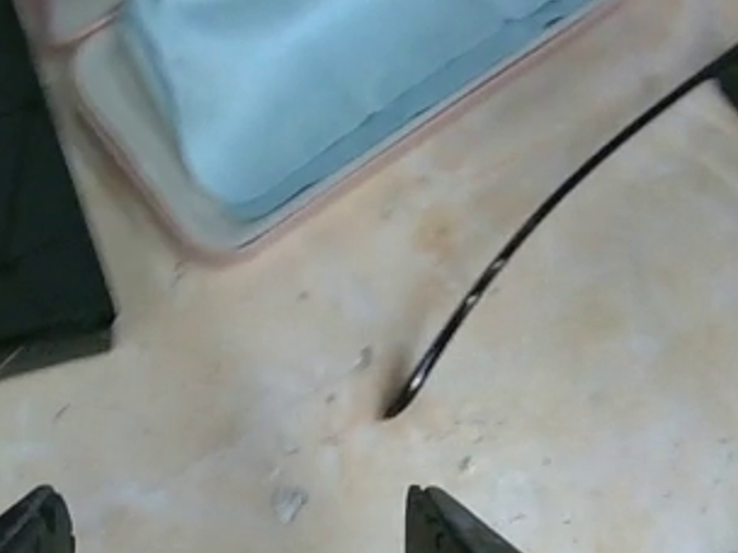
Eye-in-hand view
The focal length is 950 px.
Which object has the greater depth, pixel (27, 374) or the blue cloth at (355, 10)?
[a] the blue cloth at (355, 10)
[b] pixel (27, 374)
-> a
Which object has the greater depth, pixel (455, 343) or pixel (78, 280)?
[a] pixel (455, 343)
[b] pixel (78, 280)
-> a
How far into the scene is pixel (629, 377), counting from the camera?
[a] 50 centimetres
[b] 27 centimetres
[c] 92 centimetres
-> b
